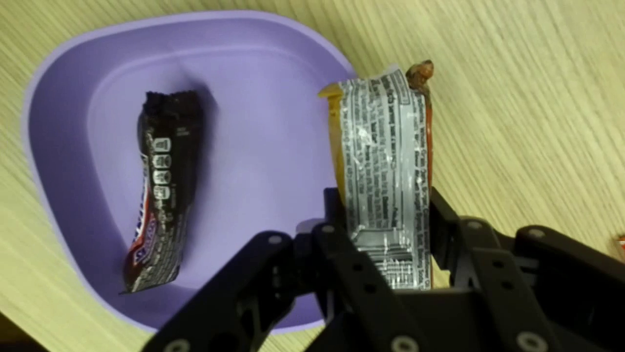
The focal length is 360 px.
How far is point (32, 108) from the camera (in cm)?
17.8
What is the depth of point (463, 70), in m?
0.194
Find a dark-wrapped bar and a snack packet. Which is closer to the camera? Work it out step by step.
Dark-wrapped bar: at (168, 190), depth ~ 18.7 cm
Snack packet: at (381, 146), depth ~ 13.9 cm
Depths: 13.9 < 18.7
Closer to the camera: snack packet
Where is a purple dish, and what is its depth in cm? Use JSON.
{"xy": [264, 146], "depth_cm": 21.1}
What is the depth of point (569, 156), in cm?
20.8
